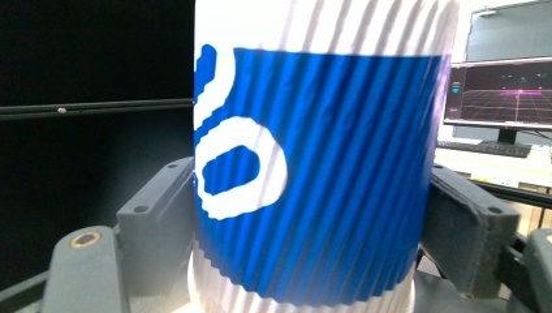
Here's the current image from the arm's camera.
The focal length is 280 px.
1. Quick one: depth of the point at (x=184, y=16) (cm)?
121.9 centimeters
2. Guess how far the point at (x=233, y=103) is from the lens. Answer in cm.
5.5 centimeters
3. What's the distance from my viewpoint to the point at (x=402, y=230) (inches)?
2.5 inches
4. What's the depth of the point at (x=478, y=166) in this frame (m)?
1.247 meters
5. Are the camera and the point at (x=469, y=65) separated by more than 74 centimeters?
Yes
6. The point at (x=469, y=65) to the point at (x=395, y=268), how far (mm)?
1898 millimeters
